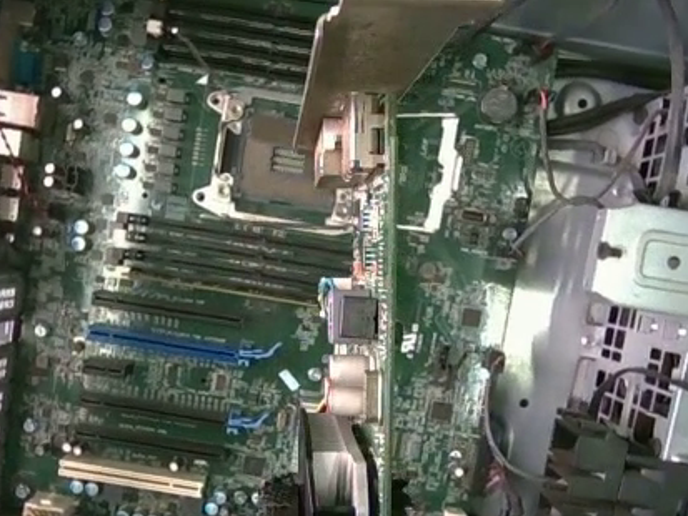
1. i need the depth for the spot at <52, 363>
37.6 centimeters
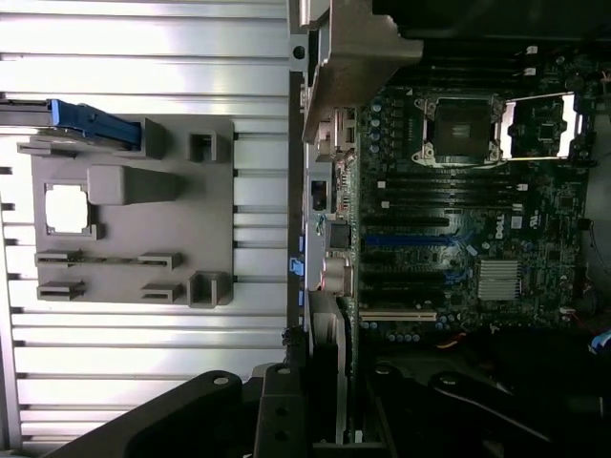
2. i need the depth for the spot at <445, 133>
39.0 centimeters
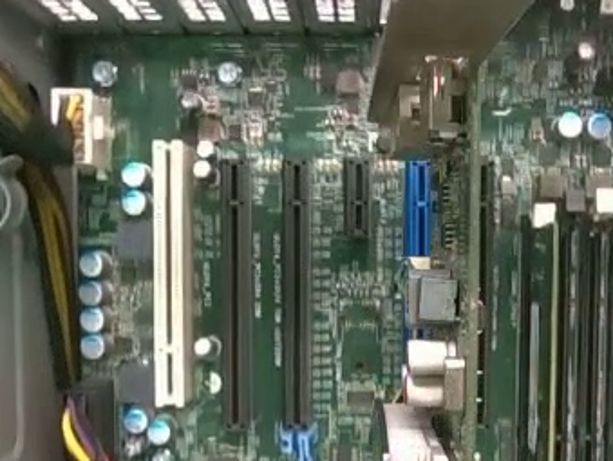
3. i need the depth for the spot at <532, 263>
23.5 centimeters
